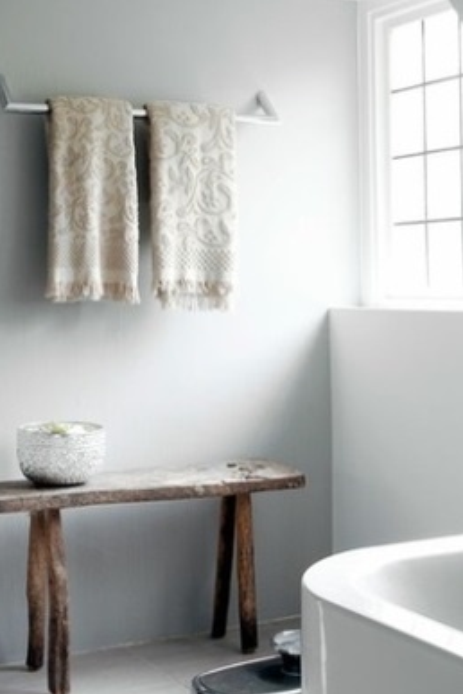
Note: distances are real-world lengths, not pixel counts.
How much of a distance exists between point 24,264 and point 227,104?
2.82ft

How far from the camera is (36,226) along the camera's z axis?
3.94 m

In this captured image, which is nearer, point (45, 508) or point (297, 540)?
point (45, 508)

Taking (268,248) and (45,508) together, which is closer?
(45,508)

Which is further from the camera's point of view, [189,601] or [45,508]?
[189,601]

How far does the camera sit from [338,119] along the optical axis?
438cm

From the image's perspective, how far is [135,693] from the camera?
12.0ft

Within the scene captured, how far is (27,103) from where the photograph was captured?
3847 mm

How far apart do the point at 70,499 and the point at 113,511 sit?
1.74 feet

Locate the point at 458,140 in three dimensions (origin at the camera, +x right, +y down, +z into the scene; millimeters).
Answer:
(719, -653, 4013)

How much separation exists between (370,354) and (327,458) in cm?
47

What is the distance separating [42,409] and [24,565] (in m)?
0.47

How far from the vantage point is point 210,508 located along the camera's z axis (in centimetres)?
424

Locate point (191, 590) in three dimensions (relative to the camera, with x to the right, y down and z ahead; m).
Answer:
(-0.13, 0.78, 4.22)

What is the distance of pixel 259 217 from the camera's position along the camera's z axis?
168 inches

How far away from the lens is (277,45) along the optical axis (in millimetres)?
4254

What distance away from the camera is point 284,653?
351cm

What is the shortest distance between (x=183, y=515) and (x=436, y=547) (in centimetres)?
210

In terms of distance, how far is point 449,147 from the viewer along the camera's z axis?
4.06 metres

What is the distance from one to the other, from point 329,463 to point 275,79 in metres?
1.32

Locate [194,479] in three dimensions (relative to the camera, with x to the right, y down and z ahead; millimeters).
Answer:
(-107, 389, 3834)
